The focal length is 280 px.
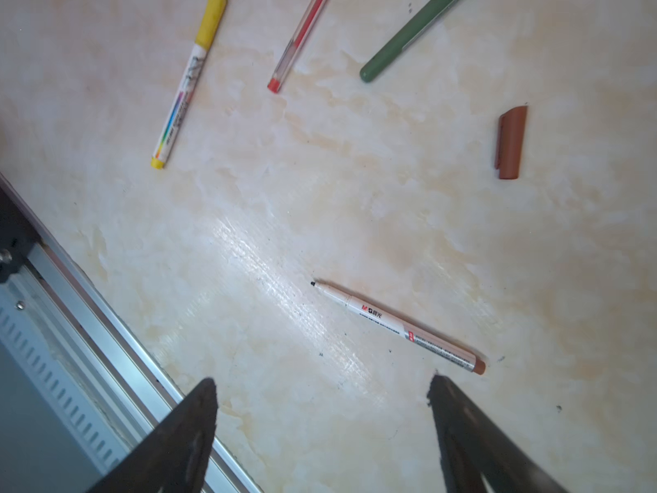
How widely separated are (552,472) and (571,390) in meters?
0.056

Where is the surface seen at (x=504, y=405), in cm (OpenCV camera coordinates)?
(12.4, 10.5, 20.2)

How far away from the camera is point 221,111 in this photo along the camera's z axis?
0.223 meters

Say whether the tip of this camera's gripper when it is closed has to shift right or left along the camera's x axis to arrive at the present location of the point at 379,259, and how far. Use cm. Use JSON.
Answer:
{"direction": "right", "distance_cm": 4.0}

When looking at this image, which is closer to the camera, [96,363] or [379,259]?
[379,259]

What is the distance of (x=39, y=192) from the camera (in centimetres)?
26.5

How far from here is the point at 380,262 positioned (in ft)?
0.686

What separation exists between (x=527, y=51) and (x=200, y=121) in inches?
9.63

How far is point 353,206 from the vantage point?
209 millimetres

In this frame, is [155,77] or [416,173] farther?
[155,77]

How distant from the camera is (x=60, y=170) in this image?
10.17 inches

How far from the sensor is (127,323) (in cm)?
25.7

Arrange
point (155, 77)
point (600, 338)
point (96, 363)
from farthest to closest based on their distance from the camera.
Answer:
point (96, 363) > point (155, 77) > point (600, 338)

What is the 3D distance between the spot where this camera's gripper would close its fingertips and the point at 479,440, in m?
0.047

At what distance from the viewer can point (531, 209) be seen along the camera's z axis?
188 millimetres

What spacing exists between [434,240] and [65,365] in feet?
1.200

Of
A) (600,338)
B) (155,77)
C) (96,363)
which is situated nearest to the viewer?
(600,338)

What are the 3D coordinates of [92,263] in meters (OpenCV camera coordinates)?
(-0.227, 0.015, 0.260)

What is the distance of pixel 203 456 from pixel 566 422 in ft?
0.766

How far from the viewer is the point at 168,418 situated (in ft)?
0.250

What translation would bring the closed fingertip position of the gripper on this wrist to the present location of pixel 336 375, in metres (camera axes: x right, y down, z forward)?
(0.008, 0.047, 0.126)

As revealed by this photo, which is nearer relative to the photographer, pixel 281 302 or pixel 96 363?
pixel 281 302

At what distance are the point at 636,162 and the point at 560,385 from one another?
0.143 m

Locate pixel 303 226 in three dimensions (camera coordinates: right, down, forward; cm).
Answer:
(-2.0, -1.6, 21.8)

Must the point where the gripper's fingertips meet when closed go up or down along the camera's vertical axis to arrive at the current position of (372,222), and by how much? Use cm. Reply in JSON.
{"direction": "up", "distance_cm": 6.5}

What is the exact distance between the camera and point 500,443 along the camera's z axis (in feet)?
0.230

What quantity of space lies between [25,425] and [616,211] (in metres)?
0.545
